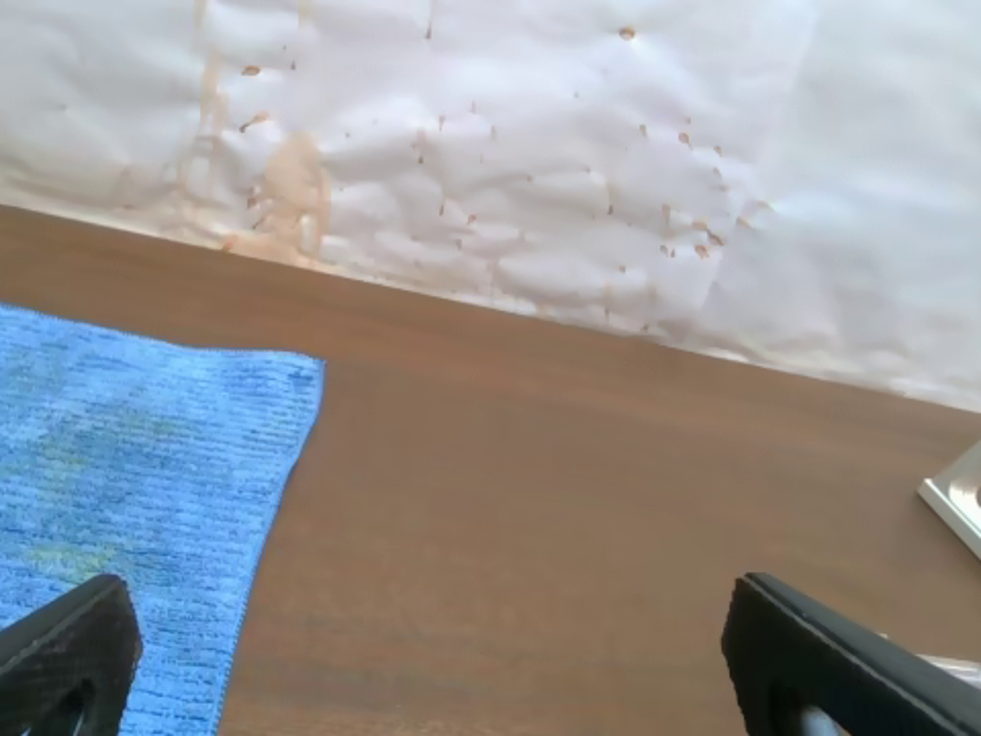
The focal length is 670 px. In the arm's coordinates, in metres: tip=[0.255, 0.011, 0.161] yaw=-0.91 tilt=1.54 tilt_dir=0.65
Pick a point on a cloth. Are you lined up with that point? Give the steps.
Cloth: pixel (23, 450)
Spot straight below the gripper: below the picture
Gap right in the picture ≈ -0.182 m
Gap up in the picture ≈ 0.195 m
Picture right, in the arm's axes = (cos(yaw), sin(yaw)) = (cos(-0.91), sin(-0.91)) = (0.614, -0.790)
Picture up, in the arm's axes = (-sin(yaw), cos(yaw)) = (0.790, 0.614)
Move = gap right · picture right + gap up · picture up = -0.182 · (0.614, -0.790) + 0.195 · (0.790, 0.614) = (0.042, 0.264) m
Goal = tip + move = (0.255, 0.011) + (0.042, 0.264) = (0.297, 0.275) m
Distance to move = √(0.042² + 0.264²) = 0.267 m
Lined up (within 0.02 m)? 0.267 ≥ 0.02, so no
